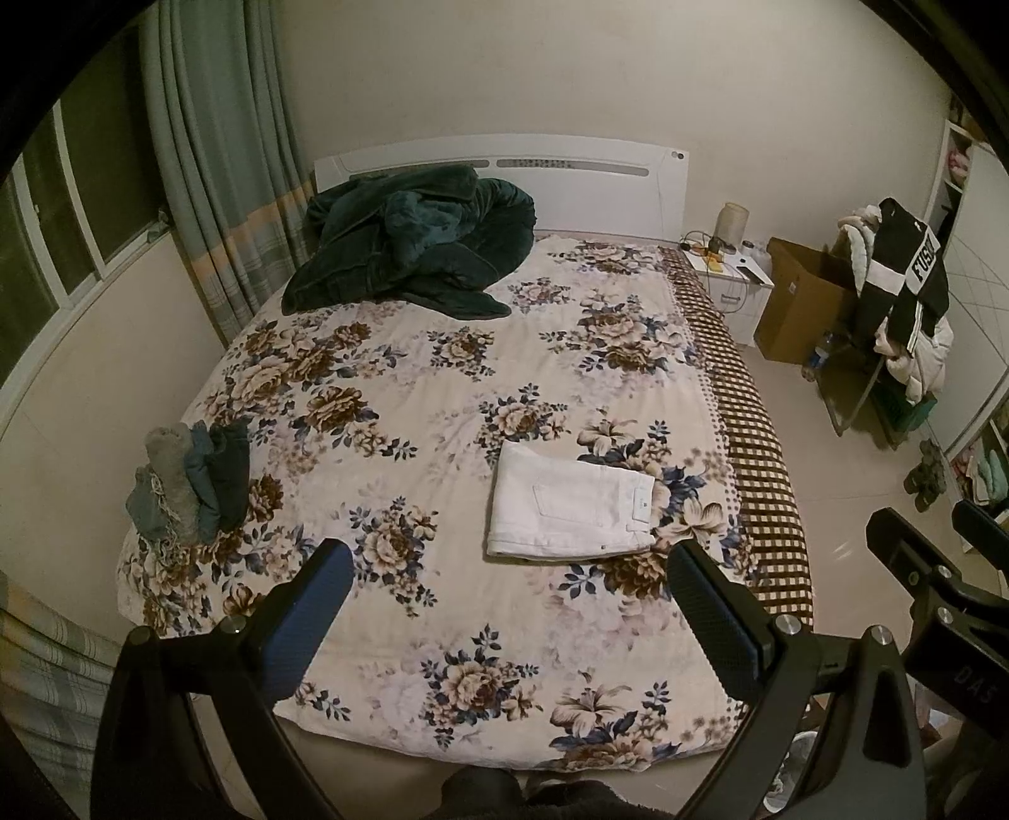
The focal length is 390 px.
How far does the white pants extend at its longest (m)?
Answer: ~0.321 metres.
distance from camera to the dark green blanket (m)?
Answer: ~1.126 metres.
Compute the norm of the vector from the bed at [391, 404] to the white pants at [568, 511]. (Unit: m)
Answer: ~0.524 metres.
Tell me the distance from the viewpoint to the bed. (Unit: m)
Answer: ~0.958 metres.
